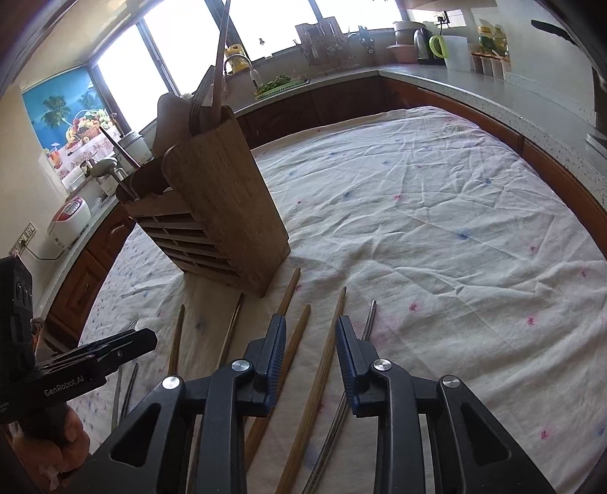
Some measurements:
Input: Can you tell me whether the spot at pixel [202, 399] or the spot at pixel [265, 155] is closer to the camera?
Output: The spot at pixel [202, 399].
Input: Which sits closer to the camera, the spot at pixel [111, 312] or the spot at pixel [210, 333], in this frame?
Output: The spot at pixel [210, 333].
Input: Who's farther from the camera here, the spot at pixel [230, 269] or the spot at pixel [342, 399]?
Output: The spot at pixel [230, 269].
